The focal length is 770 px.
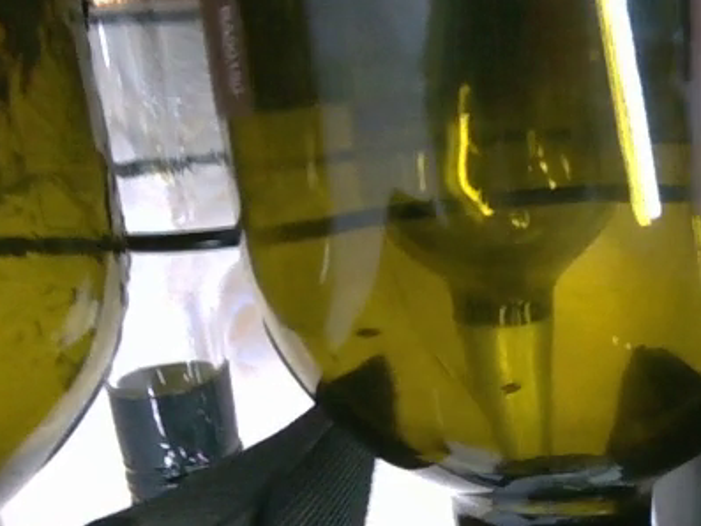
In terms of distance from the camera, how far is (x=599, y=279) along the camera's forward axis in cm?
7.3

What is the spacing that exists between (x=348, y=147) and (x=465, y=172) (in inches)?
0.47

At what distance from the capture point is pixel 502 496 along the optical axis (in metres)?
0.09

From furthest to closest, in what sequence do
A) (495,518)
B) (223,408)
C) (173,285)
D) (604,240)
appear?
(173,285) > (223,408) > (495,518) > (604,240)

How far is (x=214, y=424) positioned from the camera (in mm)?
204

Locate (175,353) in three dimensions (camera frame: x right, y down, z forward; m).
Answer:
(-0.046, 0.025, 0.221)

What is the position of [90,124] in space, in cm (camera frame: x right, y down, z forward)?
(-3.2, -1.8, 10.7)

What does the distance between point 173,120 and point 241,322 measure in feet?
0.21

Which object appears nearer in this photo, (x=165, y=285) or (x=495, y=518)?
(x=495, y=518)

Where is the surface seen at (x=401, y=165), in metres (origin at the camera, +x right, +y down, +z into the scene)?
(0.005, -0.009, 0.075)

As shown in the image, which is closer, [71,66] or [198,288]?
[71,66]

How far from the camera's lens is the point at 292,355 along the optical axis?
0.10 metres

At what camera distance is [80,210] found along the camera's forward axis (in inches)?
4.10

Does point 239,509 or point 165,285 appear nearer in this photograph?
point 239,509

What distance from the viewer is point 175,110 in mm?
242

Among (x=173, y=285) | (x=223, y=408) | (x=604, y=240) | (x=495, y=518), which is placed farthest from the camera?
(x=173, y=285)

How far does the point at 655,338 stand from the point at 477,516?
39 mm

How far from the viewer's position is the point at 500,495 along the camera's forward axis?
0.09 meters

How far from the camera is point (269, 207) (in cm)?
8.8

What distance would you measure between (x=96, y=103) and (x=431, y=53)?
0.184 ft

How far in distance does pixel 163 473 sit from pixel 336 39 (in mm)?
153

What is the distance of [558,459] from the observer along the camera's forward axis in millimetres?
82

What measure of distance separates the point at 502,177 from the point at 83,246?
0.189 feet
